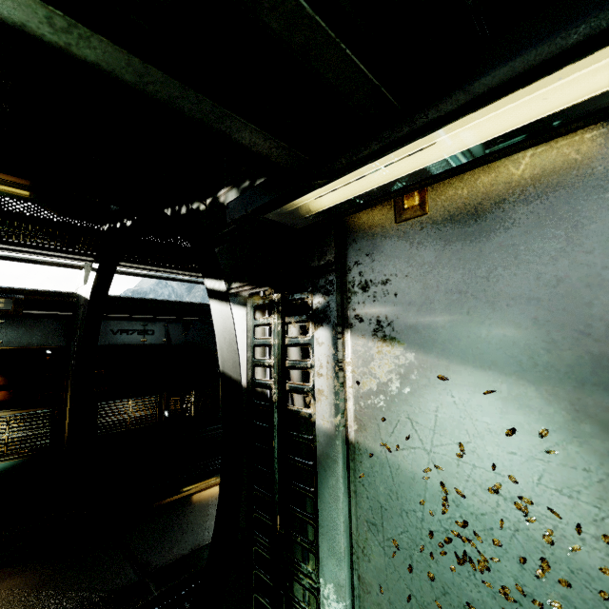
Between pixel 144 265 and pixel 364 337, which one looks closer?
pixel 364 337

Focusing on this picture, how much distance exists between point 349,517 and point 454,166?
149 cm

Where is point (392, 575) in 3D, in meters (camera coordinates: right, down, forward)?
(0.34, 1.06, 1.19)

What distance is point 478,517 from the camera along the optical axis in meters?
1.00

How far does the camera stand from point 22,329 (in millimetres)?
5945

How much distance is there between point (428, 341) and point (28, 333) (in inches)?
302

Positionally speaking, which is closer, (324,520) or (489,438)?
(489,438)

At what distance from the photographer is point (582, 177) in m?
0.88

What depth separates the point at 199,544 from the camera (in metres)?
3.82

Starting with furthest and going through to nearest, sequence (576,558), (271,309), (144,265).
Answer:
(144,265), (271,309), (576,558)

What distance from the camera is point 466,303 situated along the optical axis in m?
1.07

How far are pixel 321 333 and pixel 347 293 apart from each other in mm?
239

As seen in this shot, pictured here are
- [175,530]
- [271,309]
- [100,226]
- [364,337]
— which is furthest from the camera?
[100,226]

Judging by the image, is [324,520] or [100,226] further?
[100,226]

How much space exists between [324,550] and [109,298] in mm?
7014

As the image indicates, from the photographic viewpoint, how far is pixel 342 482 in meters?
1.35

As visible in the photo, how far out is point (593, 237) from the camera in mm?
854

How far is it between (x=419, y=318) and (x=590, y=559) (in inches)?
31.3

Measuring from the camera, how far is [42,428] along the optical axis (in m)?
6.02

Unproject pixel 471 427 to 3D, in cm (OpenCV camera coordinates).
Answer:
(57, 42, 103)

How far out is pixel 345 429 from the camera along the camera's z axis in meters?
1.39

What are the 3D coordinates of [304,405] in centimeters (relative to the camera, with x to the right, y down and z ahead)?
(0, 53, 159)

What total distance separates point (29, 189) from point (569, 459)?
600cm
